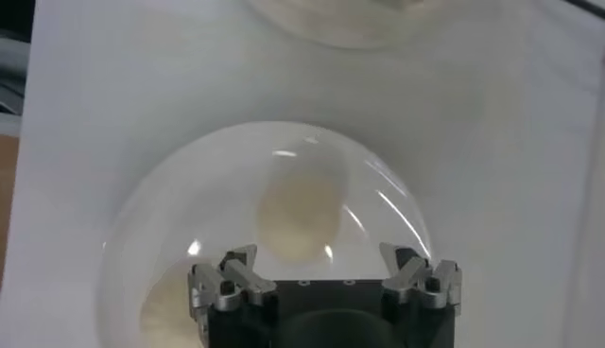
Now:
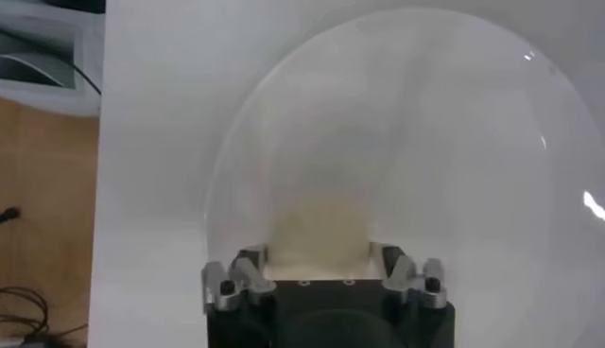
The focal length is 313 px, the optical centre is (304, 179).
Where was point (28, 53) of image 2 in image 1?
out of view
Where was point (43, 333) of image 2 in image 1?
out of view
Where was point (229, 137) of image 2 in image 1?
[124, 206]
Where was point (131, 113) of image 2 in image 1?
[43, 184]
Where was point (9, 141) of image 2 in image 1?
out of view
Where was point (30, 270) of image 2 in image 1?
out of view
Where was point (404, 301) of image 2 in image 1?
on the gripper
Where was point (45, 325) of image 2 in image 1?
out of view
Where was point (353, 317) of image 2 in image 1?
on the gripper
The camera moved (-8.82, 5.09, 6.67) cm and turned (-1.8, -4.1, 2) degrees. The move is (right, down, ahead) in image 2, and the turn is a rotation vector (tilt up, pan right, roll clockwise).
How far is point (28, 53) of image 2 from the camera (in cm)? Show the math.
Same point in image 1: out of view, so can't triangulate
Depth by eye ≈ 69.9 cm
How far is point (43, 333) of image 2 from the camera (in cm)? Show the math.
Same point in image 1: out of view, so can't triangulate
Depth by eye ≈ 95.2 cm
